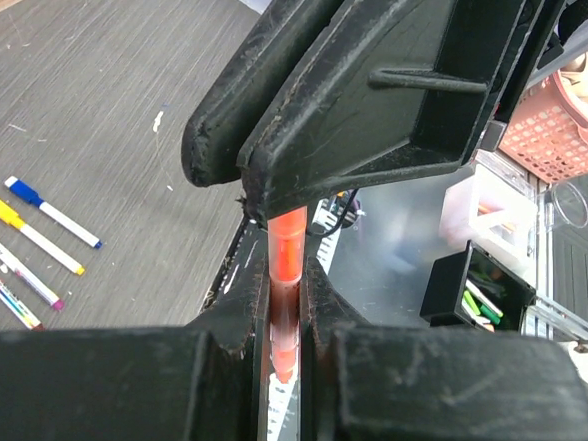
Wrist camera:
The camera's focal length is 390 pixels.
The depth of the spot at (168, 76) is 519 millimeters.
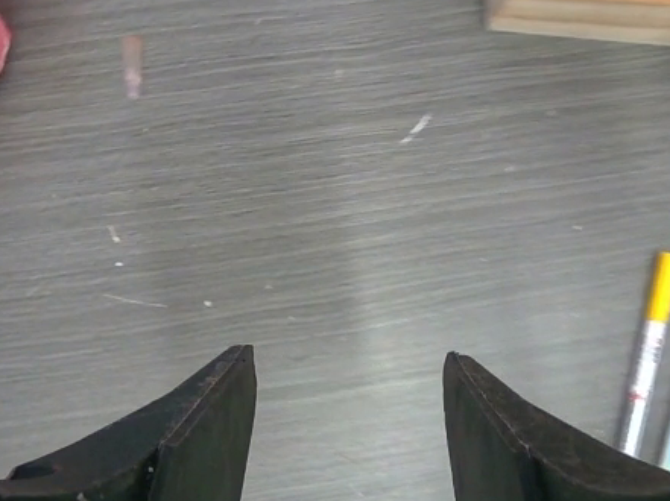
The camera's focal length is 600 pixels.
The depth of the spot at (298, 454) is 344 millimeters.
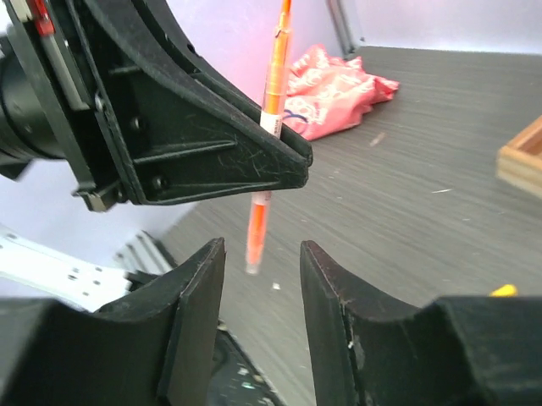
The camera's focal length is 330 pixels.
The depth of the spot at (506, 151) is 430 millimeters.
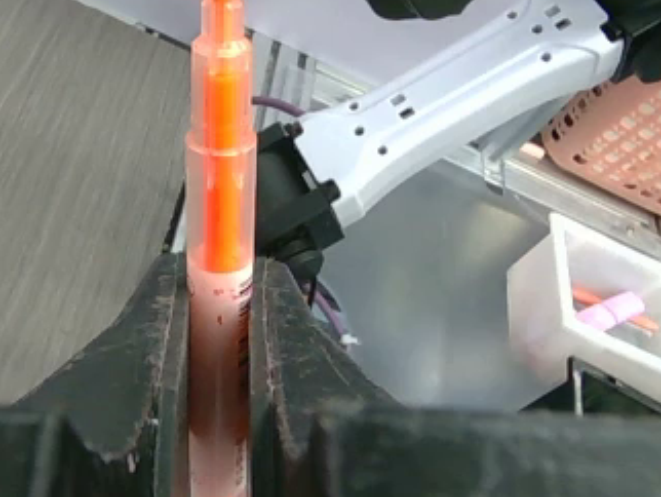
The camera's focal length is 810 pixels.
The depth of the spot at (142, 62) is 691 millimeters.
